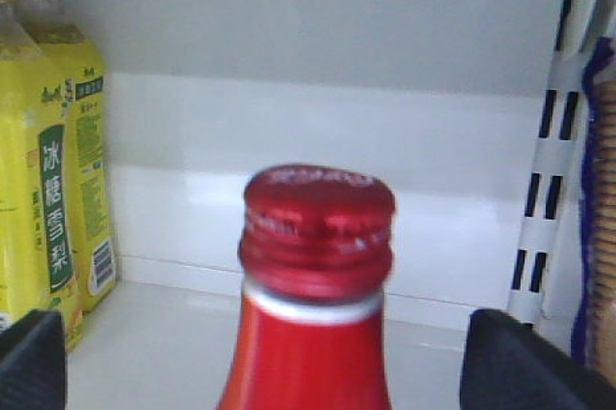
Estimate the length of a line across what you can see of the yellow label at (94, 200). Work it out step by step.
True span ≈ 16.9 cm
Edges: (71, 44), (108, 291)
Apparent span = √((108 - 71)² + (291 - 44)²) = 250 px
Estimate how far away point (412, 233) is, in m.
0.412
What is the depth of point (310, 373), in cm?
11.4
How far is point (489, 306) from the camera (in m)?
0.417
